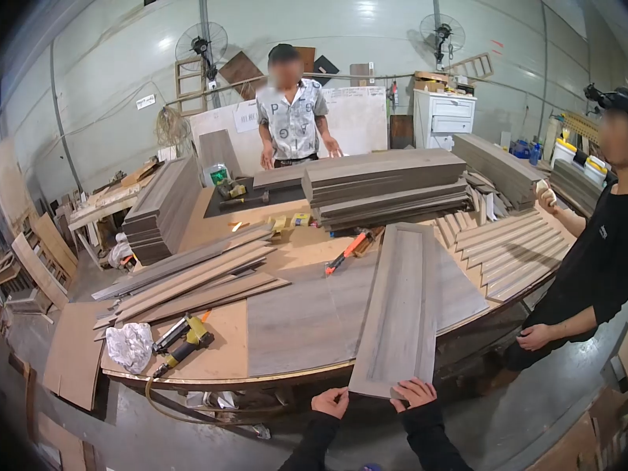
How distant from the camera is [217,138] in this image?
7.944 ft

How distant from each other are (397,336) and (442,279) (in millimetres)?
266

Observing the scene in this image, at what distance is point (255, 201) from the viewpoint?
117.7 cm

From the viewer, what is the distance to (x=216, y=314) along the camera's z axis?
2.241 feet

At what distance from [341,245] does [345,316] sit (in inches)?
12.60

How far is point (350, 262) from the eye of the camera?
31.87 inches

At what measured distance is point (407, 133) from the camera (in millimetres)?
2683

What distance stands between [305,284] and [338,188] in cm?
33.9

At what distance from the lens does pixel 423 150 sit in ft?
3.076

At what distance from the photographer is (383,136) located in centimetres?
269.4

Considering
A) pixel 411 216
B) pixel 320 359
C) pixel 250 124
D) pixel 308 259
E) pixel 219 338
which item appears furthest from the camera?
pixel 250 124

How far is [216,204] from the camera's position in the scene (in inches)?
47.47

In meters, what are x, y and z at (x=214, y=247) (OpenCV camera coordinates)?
(-0.373, 0.045, 0.854)

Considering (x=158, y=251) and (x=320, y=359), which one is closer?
(x=320, y=359)

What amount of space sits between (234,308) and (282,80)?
1.204m

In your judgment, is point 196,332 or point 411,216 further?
point 411,216

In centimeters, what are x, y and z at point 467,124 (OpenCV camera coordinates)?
(181.2, -132.3, 223.0)

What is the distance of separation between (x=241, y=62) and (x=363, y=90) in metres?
1.384

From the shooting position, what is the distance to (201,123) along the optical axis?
7.612ft

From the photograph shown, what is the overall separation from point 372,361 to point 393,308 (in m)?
0.175

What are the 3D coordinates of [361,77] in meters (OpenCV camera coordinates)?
(0.503, -1.772, 2.250)

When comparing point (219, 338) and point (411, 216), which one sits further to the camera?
point (411, 216)

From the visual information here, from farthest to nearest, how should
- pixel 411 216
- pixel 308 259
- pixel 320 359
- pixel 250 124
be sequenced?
pixel 250 124 > pixel 411 216 > pixel 308 259 > pixel 320 359
